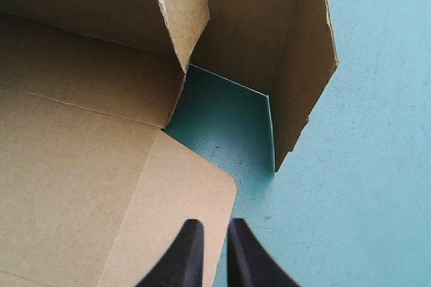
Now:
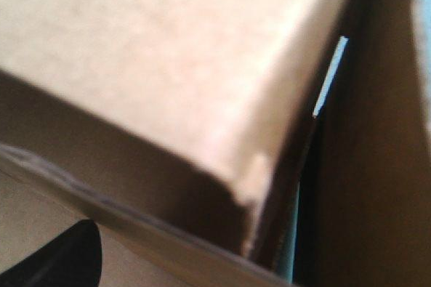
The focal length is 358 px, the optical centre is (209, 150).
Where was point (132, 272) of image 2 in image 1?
[103, 123]
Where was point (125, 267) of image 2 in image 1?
[98, 121]
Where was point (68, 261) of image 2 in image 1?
on the gripper
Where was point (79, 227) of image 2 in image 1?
on the gripper
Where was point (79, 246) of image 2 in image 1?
on the gripper
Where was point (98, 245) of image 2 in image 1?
on the gripper
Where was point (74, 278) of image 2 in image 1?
on the gripper
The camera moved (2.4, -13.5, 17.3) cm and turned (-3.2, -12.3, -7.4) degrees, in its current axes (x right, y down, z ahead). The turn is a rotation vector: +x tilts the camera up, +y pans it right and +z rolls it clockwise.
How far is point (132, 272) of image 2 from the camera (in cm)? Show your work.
Match in image 1: (103, 123)
Lens distortion: small
Without the rotation = (103, 123) rotated by (3.2, 12.3, 7.4) degrees = (188, 96)
Disparity in y = 96 − 272 = -176 px
Pixels from centre = 96 − 150 = -54 px
Depth = (focal length × move down − pixels from centre × move ahead) ÷ disparity = (358 × (-13.5) − (-54) × 17.3) ÷ (-176) = (-4833 − (-934.2)) ÷ (-176) = -3898.8 ÷ (-176) = 22.2 cm
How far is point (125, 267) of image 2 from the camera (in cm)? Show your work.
Match in image 1: (98, 121)
Lens distortion: small
Without the rotation = (98, 121) rotated by (3.2, 12.3, 7.4) degrees = (183, 94)
Disparity in y = 94 − 267 = -173 px
Pixels from centre = 94 − 150 = -56 px
Depth = (focal length × move down − pixels from centre × move ahead) ÷ disparity = (358 × (-13.5) − (-56) × 17.3) ÷ (-173) = (-4833 − (-968.8)) ÷ (-173) = -3864.2 ÷ (-173) = 22.3 cm
